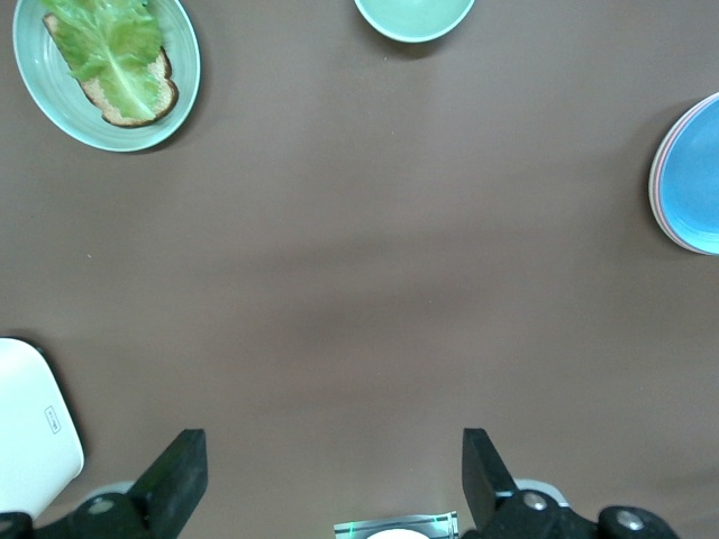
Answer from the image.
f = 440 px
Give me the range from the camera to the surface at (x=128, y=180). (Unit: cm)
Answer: 53.5 cm
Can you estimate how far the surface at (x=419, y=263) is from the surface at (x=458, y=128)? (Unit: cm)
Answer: 17.1 cm
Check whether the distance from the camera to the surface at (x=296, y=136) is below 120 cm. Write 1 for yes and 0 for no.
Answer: 1
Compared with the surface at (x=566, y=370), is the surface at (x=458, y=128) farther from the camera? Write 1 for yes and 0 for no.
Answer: 0
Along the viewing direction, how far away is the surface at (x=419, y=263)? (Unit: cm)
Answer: 56.2 cm
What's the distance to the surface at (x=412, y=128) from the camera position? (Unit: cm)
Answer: 51.9 cm
